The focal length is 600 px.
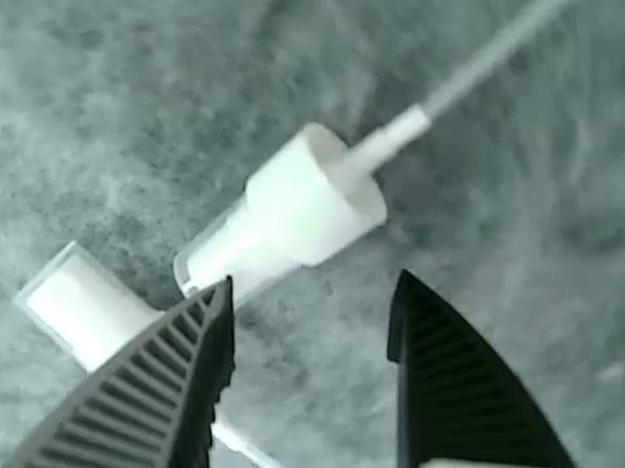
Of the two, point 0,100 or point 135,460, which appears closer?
point 135,460

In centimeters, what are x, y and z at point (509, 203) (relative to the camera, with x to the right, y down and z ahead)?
(4.9, -0.7, 15.2)

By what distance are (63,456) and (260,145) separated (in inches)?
3.46

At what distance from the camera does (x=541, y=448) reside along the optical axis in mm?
87

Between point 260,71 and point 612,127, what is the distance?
0.275ft

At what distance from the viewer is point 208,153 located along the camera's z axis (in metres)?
0.153

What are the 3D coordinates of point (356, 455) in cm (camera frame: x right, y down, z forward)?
(1.3, 6.8, 18.5)

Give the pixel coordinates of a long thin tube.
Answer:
(542, 4)

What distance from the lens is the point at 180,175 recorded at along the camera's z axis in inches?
6.13

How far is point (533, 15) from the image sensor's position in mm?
135

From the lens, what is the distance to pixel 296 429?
18.2cm

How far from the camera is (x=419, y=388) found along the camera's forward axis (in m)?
0.097

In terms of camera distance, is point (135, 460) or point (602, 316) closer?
point (135, 460)

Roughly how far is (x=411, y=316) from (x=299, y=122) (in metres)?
0.057

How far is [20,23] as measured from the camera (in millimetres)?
141

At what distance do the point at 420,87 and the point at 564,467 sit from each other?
8.8cm

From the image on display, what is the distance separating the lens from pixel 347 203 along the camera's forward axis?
12.8 centimetres

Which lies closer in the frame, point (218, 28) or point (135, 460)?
point (135, 460)
